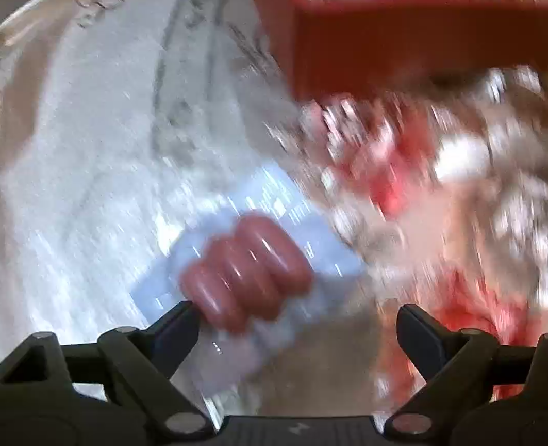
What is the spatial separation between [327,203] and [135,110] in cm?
12.0

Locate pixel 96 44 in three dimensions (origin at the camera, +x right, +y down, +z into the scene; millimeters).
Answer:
(-123, -121, 222)

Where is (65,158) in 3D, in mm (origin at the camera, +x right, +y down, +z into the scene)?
(-119, -36, 193)

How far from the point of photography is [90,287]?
0.566 feet

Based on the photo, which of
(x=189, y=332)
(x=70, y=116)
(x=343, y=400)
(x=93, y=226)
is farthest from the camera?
(x=70, y=116)

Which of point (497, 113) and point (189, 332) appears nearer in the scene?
point (189, 332)

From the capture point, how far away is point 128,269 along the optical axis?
0.18 meters

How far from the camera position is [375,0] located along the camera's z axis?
0.466 feet

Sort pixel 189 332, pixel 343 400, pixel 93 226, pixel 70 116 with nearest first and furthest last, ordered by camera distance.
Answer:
pixel 189 332
pixel 343 400
pixel 93 226
pixel 70 116

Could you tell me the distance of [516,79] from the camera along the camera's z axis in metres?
0.21

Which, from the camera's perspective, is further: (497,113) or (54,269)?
(497,113)

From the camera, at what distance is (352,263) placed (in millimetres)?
156

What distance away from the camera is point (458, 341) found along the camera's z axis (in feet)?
0.32

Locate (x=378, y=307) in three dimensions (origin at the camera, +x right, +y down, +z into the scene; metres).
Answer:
(0.048, 0.039, 0.172)

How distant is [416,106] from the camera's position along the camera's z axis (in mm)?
205

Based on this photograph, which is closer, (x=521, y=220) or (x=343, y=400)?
(x=343, y=400)

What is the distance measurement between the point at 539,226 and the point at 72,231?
0.26 meters

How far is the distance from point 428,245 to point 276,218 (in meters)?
0.08

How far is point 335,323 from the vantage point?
0.555 feet

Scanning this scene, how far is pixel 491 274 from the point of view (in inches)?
6.91

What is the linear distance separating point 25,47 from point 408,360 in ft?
0.97

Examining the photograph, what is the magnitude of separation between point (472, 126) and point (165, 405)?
0.21m

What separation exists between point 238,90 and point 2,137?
14.5 centimetres
